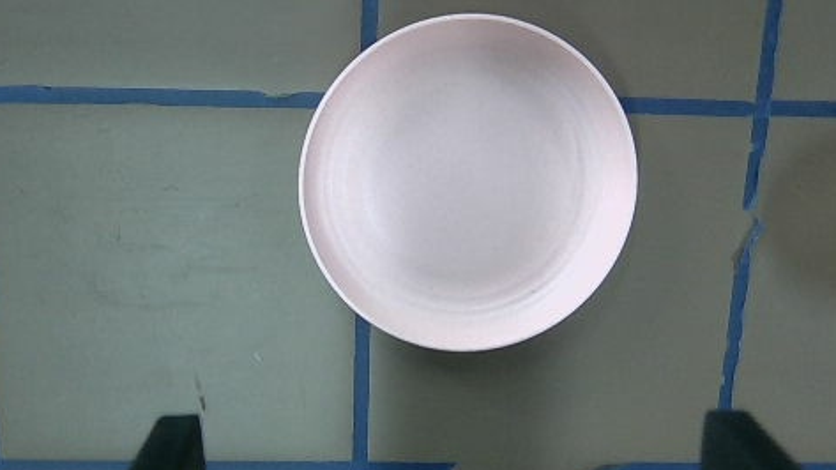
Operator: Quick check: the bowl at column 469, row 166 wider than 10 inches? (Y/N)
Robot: N
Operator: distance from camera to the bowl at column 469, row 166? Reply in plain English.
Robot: The camera depth at the bowl at column 469, row 166 is 19.8 inches.
